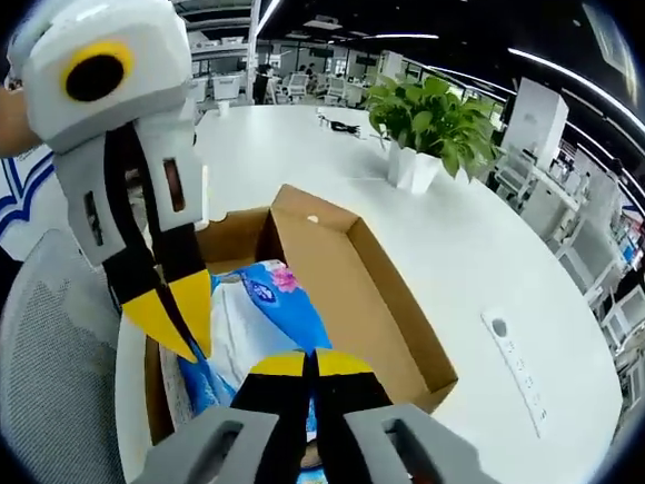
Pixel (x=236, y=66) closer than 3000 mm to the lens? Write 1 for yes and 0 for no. 0
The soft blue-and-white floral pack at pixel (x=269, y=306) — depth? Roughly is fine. I'd estimate 137 mm.
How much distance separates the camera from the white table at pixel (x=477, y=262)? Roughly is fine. 442 mm.
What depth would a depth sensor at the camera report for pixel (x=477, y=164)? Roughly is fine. I'd say 501 mm.
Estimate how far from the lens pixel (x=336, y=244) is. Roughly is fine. I'd estimate 361 mm.
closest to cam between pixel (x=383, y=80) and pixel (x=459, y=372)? Pretty sure it's pixel (x=459, y=372).
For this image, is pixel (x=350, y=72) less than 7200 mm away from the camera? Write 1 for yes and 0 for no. 1
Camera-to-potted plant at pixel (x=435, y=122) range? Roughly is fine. 465 mm.
